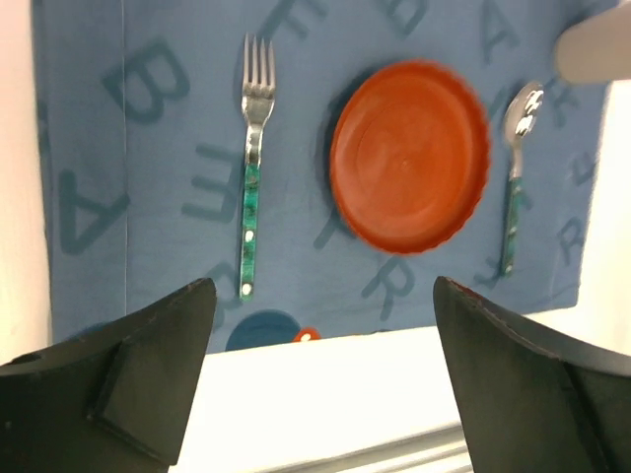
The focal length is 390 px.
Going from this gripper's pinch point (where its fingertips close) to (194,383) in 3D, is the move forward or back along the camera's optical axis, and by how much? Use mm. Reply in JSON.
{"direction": "back", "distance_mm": 21}

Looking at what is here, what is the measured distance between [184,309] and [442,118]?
0.329m

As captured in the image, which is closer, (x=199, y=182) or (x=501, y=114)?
(x=199, y=182)

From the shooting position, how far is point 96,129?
0.885ft

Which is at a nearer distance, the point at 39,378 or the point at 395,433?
the point at 39,378

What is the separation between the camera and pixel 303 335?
35.9 centimetres

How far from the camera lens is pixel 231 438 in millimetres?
354

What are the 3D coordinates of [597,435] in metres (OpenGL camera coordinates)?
(0.044, -0.031, -0.060)

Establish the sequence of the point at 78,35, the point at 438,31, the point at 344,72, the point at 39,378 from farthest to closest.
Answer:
the point at 438,31
the point at 344,72
the point at 78,35
the point at 39,378

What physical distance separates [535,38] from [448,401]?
416 millimetres

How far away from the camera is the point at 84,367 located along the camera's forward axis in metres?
0.071

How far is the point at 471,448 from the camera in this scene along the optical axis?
0.364ft

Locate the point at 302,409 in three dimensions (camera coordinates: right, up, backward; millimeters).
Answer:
(-18, -169, -377)

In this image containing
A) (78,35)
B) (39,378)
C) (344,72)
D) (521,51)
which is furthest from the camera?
(521,51)

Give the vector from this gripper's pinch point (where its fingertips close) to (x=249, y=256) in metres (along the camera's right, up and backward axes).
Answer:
(-0.060, 0.003, -0.175)

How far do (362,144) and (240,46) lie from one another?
129 mm

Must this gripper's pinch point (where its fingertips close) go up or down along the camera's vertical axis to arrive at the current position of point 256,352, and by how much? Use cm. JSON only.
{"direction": "down", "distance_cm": 8.5}

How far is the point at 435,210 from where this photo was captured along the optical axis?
0.391 metres

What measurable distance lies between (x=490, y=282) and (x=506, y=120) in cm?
17.9

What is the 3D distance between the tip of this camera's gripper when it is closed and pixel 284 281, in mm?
199

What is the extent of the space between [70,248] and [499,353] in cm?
29.2

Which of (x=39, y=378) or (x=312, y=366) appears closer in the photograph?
(x=39, y=378)

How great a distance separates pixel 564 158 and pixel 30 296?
54.6 centimetres

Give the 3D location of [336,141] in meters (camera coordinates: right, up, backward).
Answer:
(0.014, 0.082, -0.329)

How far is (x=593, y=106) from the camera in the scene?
0.457 metres

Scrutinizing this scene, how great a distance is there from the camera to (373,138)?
1.146 ft

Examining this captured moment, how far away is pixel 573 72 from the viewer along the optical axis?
1.355ft
